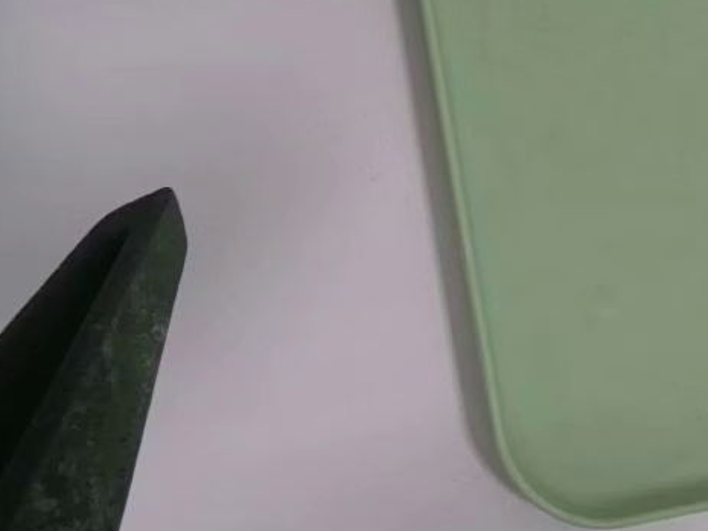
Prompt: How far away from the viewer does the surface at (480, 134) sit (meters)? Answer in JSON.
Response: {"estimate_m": 0.310}

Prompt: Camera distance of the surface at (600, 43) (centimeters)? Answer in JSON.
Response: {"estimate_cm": 31.1}

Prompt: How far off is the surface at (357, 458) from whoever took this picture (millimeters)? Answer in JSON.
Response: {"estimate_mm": 305}

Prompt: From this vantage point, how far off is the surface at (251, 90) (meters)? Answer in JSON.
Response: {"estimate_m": 0.316}

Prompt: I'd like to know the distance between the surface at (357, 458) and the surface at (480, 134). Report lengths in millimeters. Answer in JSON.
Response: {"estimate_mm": 108}

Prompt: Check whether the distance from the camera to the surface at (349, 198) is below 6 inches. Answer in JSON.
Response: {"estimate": false}

